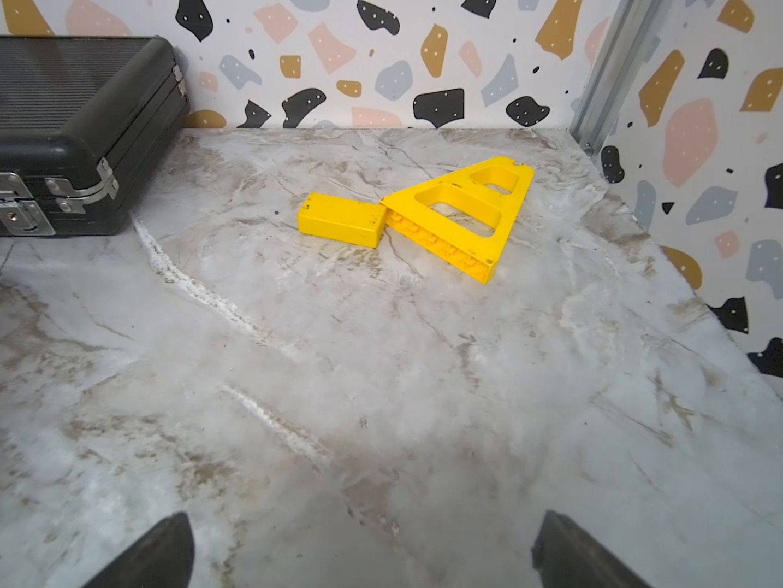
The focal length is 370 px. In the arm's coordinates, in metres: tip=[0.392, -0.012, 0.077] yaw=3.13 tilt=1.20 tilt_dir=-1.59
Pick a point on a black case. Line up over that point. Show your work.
Black case: at (27, 128)
Going straight down, the gripper lands at: (365, 584)
Gap right in the image ~ -0.206 m
Gap up in the image ~ 0.200 m
Image right, in the arm's axes = (cos(yaw), sin(yaw)) = (cos(3.13), sin(3.13)) = (-1.000, 0.012)
Image up, in the arm's axes = (-sin(yaw), cos(yaw)) = (-0.012, -1.000)
Move = gap right * image right + gap up * image up = -0.206 * (-1.000, 0.012) + 0.200 * (-0.012, -1.000) = (0.204, -0.202) m
New position = tip + move = (0.392, -0.012) + (0.204, -0.202) = (0.596, -0.214) m
Distance to move = sqrt(0.204**2 + (-0.202)**2) = 0.287 m
Lined up before moving (within 0.02 m)? 0.287 >= 0.02, so no
